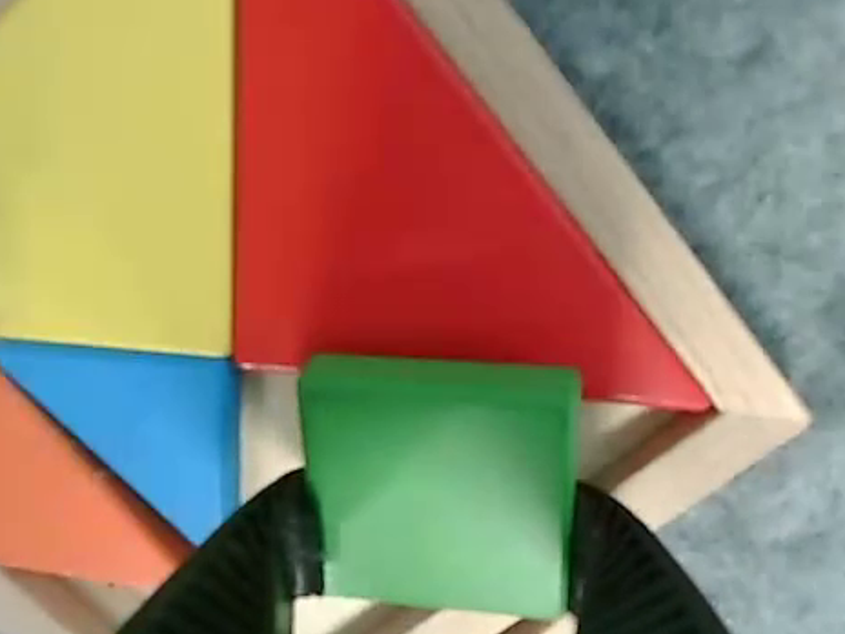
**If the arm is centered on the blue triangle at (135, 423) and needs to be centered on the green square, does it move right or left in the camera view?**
right

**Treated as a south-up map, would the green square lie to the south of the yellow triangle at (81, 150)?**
no

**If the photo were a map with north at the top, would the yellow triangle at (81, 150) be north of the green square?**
yes

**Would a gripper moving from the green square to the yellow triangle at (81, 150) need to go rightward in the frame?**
no

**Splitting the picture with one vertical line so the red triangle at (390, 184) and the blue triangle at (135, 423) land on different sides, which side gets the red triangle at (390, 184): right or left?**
right

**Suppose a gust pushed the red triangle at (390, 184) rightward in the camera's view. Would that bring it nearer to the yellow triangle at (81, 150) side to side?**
no

